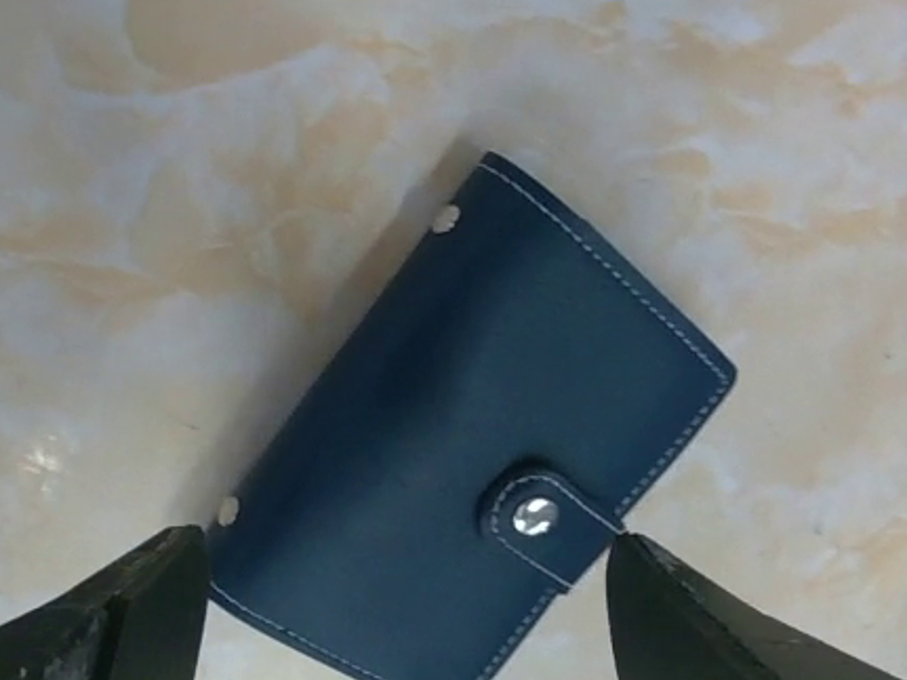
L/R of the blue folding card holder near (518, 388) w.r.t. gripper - Right.
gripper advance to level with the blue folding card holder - 2 inches.
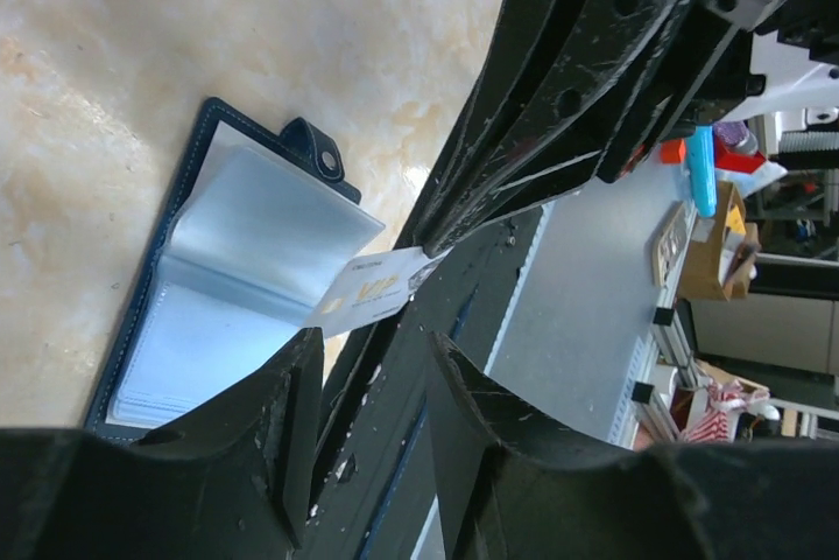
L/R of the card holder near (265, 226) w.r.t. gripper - Left.
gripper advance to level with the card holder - 4 inches.
